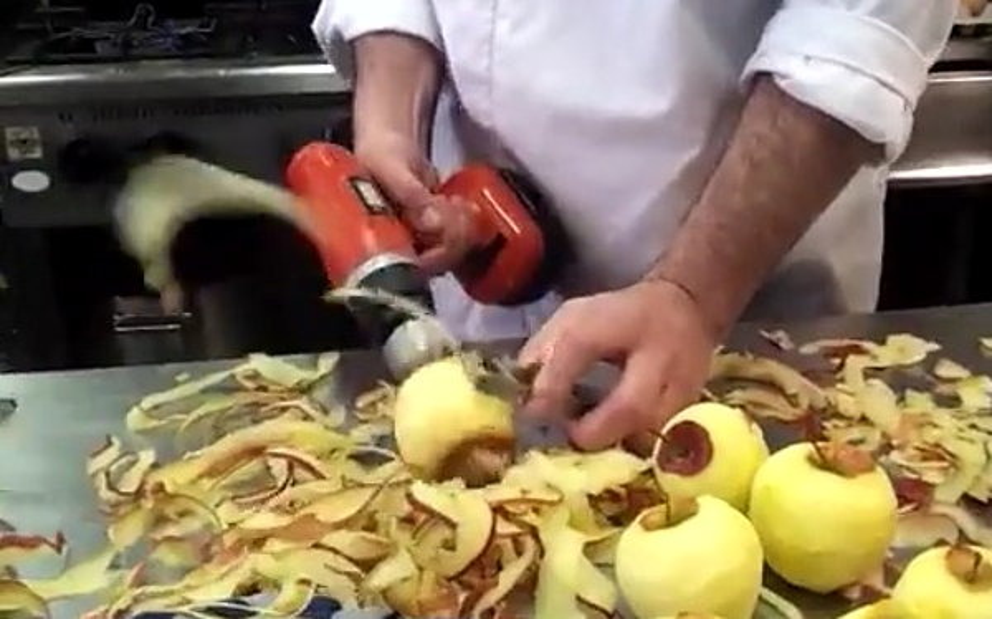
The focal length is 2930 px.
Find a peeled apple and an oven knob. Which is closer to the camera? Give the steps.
Peeled apple: at (822, 515), depth ≈ 164.1 cm
Oven knob: at (90, 161), depth ≈ 272.4 cm
Compare the depths: 164.1 < 272.4
Closer: peeled apple
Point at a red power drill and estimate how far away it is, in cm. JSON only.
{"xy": [392, 249], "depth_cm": 192.9}
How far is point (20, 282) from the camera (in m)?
2.810
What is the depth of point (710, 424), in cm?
171.4
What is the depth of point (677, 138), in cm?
200.7
